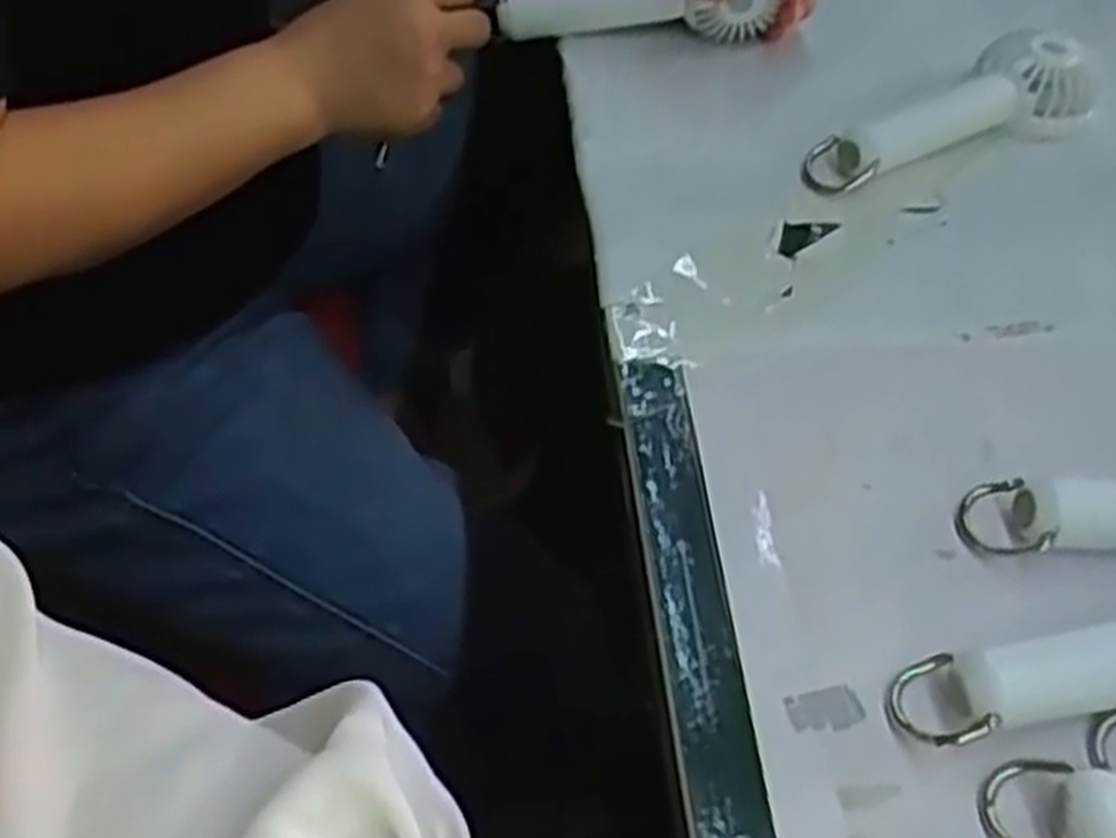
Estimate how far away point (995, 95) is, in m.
0.50
